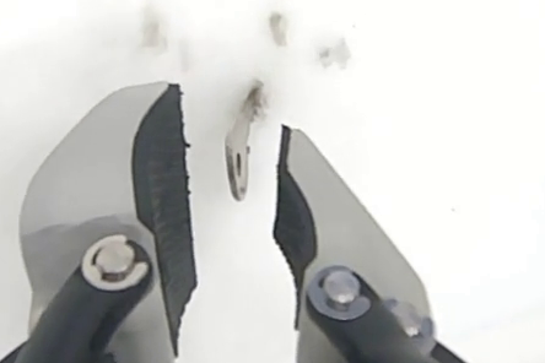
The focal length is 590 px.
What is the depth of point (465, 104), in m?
0.18
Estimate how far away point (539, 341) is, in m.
0.24
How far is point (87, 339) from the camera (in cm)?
7.9
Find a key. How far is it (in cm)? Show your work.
Pixel: (242, 162)
Opposite edges: (231, 194), (249, 91)
Span in pixels = √((249 - 231)² + (194 - 91)²) = 105 px
Physical span ≈ 2.8 cm
Depth = focal length · physical span / span in pixels = 590 · 2.8 / 105 = 15.7 cm
